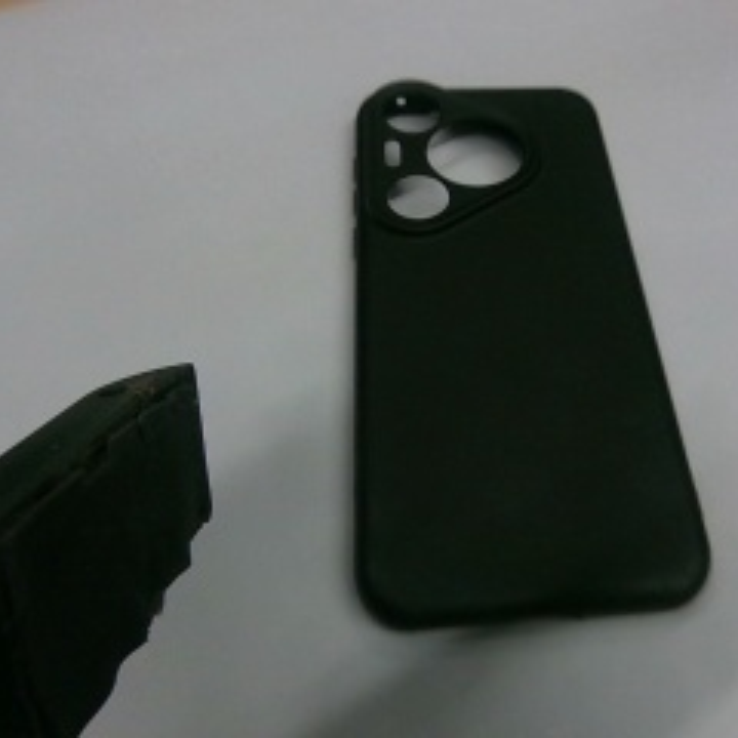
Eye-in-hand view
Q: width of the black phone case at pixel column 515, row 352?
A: 3.1 in
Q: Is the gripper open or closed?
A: It cannot be determined with certainty, as only one dark, jagged-edged part, possibly a gripper finger, is visible at the left edge.
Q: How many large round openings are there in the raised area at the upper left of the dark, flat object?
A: There are three large round openings.
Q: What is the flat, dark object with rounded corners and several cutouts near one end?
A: A phone case.
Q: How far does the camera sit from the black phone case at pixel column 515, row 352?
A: 6.7 in
